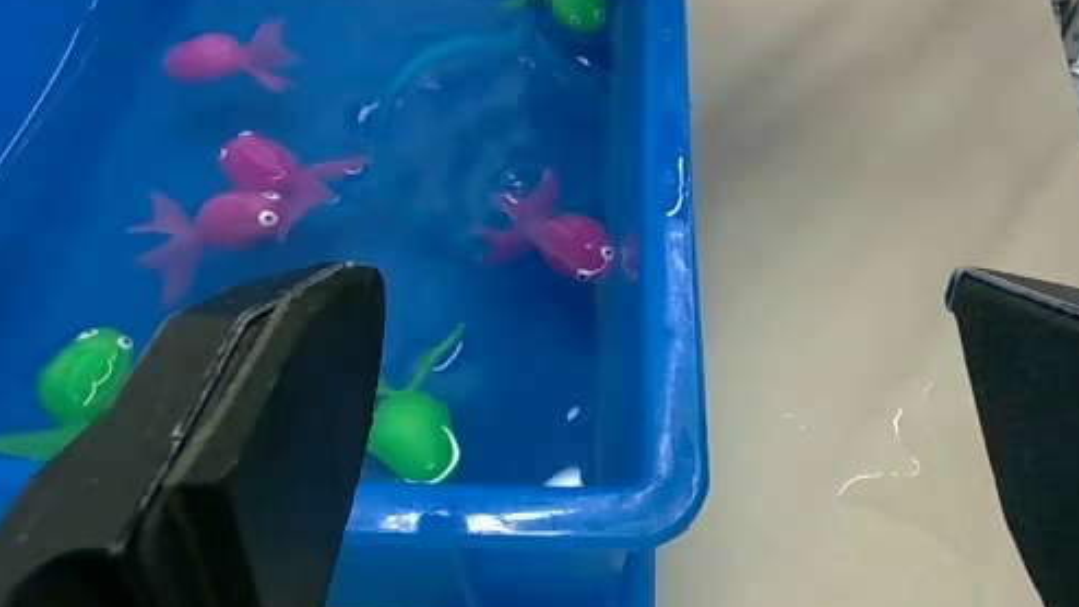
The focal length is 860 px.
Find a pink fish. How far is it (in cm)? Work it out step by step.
Position in the image: (202, 60)
Edge pixels: (171, 78), (288, 52)
Size in the image = sqrt((288 - 171)^2 + (78 - 52)^2) = 120 px
Actual size: about 3.6 cm
Depth = focal length * actual size / size in the image = 860 * 3.6 / 120 = 25.8 cm
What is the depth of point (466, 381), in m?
0.212
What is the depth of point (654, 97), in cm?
19.4
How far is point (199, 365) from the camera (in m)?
0.065
